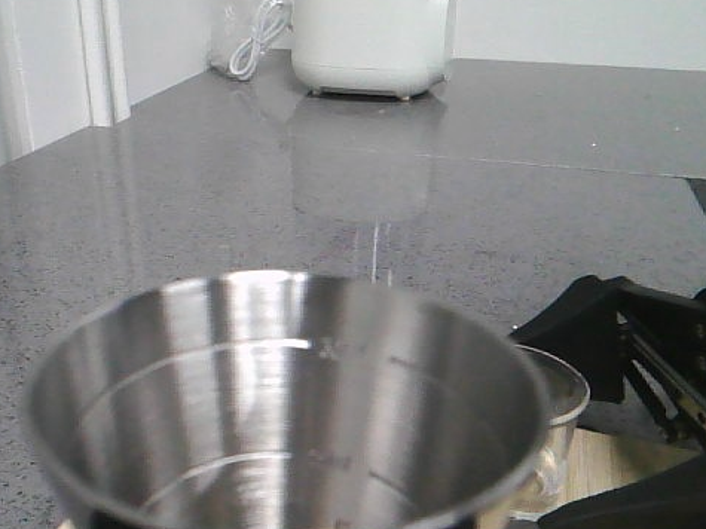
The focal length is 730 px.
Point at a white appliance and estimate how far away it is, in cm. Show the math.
Position in the image: (372, 36)
Endpoints: (293, 37), (451, 37)
Size in pixels = 451 - 293 = 158 px
Actual size ≈ 20.8 cm
Depth = focal length × actual size / size in pixels = 730 × 20.8 / 158 = 96.1 cm
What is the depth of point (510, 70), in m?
1.176
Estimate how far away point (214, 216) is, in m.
0.607
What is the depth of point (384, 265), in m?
0.524
